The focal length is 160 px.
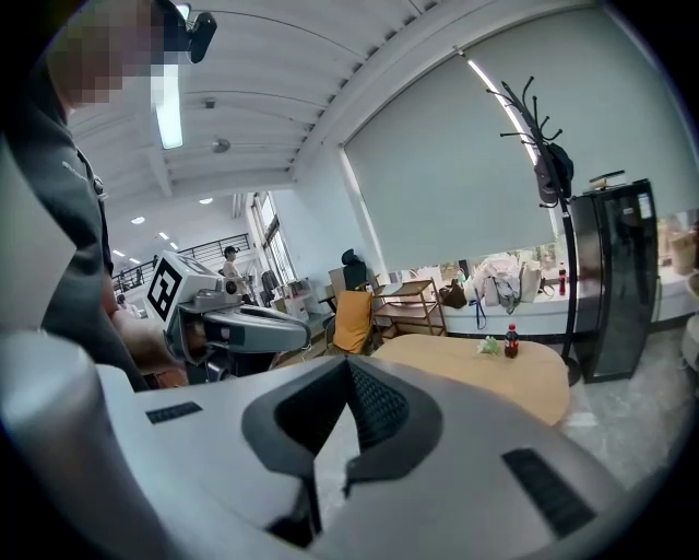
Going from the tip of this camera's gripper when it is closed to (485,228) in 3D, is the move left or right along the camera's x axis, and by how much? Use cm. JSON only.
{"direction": "right", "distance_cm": 113.1}

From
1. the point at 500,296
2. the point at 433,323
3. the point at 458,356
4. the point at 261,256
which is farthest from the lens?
the point at 261,256

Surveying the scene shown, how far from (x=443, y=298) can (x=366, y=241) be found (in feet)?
3.465

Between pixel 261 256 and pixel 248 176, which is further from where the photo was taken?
pixel 261 256

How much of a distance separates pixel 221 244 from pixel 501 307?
636.9cm

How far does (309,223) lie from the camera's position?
2663 mm

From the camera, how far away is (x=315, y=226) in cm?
256.6

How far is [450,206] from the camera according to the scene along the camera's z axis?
1272mm

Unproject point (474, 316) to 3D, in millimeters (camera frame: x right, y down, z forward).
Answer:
(1073, 351, 1199)

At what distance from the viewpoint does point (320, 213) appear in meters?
2.360

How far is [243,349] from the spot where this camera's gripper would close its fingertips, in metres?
0.102

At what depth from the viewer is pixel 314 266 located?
2985 millimetres

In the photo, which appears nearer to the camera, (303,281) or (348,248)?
(348,248)

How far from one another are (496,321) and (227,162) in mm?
3520

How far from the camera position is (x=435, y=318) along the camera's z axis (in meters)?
1.498

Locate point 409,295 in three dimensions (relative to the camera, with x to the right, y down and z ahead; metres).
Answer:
(0.471, 0.159, 1.260)

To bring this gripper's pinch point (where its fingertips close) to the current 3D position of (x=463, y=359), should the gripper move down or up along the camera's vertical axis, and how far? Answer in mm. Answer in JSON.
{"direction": "down", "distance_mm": 354}

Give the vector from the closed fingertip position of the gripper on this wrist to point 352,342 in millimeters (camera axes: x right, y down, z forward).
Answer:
(28, 470, 1124)

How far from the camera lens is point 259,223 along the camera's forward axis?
489.9 centimetres

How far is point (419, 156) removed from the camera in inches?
50.90

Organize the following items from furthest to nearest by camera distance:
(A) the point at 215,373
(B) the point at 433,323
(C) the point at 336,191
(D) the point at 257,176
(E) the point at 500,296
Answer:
(D) the point at 257,176 > (C) the point at 336,191 > (B) the point at 433,323 > (E) the point at 500,296 > (A) the point at 215,373

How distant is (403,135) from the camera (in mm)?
1303

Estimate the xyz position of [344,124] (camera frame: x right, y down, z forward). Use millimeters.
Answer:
(-60, -1829, 1576)

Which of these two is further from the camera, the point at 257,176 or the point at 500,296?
the point at 257,176

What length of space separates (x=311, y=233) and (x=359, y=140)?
62.12 inches

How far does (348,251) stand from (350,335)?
3.384ft

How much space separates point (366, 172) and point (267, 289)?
4.338 meters
